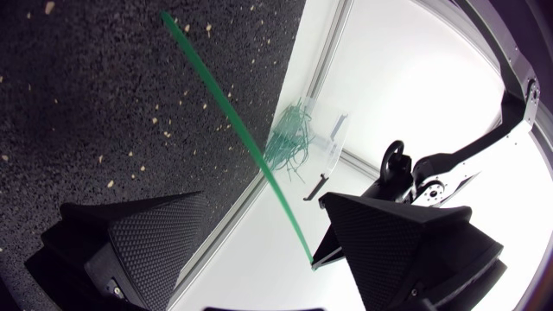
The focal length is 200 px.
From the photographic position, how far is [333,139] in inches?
18.01

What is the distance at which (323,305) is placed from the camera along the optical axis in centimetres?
43.1

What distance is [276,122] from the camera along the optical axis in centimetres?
49.0

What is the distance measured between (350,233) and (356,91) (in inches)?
27.48

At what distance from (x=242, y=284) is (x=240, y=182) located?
0.308 meters

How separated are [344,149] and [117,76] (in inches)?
34.02

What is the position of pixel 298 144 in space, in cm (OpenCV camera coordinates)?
(6.8, -0.2, 44.1)

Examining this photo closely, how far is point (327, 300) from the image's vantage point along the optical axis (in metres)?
0.443

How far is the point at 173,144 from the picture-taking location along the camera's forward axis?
16.2cm

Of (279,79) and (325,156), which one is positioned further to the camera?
(325,156)

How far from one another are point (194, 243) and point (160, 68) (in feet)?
1.181

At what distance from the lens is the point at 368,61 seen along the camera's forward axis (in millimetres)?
570

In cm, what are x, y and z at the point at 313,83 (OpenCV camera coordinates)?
(16.7, -23.2, 69.3)

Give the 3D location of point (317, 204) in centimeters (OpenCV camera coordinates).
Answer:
(17.8, 21.2, 67.6)

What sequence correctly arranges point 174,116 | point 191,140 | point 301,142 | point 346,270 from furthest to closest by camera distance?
point 346,270
point 301,142
point 191,140
point 174,116

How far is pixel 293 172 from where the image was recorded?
1.823ft

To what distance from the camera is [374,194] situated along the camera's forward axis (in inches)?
9.03

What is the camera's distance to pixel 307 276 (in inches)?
19.50

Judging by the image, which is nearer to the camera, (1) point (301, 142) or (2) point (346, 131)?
(1) point (301, 142)

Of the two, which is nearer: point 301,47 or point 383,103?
point 301,47

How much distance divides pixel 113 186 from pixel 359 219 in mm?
156

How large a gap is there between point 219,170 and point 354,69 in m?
0.589

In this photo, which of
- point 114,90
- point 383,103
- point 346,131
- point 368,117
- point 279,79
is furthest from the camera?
point 368,117
